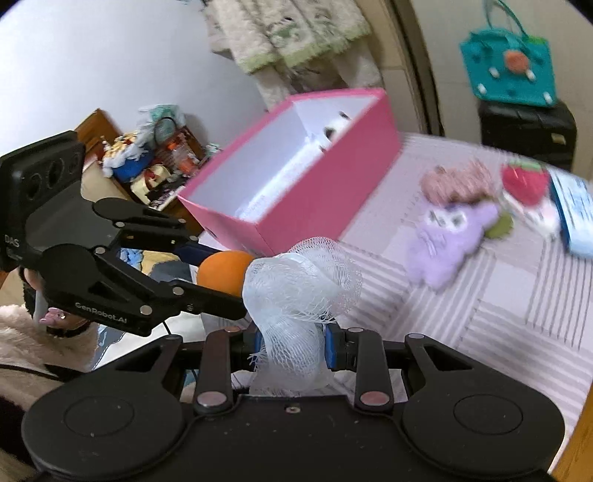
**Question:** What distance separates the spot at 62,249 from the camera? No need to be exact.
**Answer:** ~13 cm

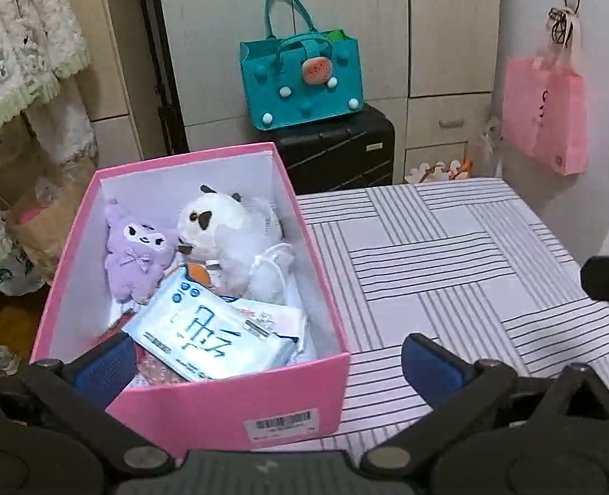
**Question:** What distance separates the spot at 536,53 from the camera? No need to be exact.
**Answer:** ~97 cm

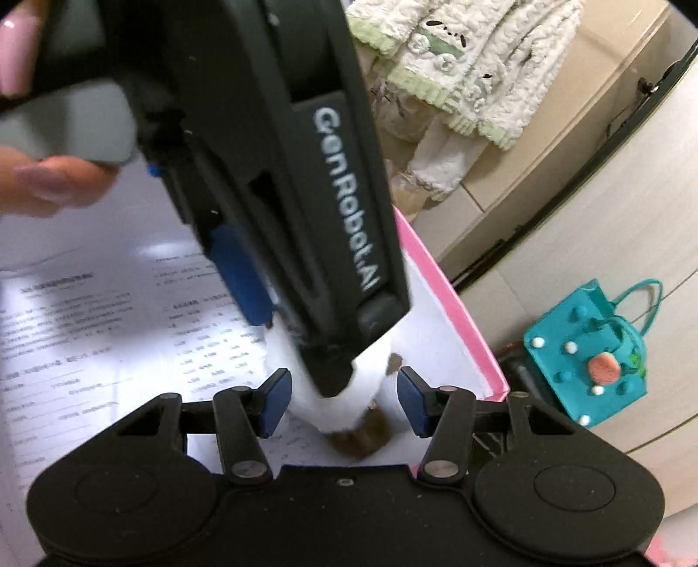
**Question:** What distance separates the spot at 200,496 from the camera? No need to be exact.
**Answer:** ~5 cm

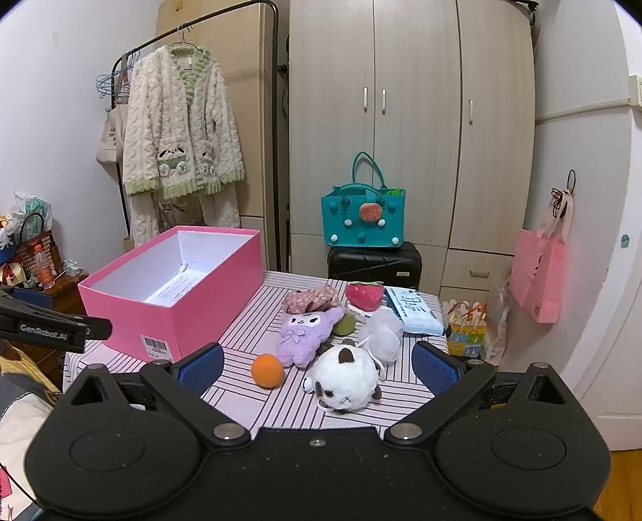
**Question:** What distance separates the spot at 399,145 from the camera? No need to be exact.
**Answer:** ~104 cm

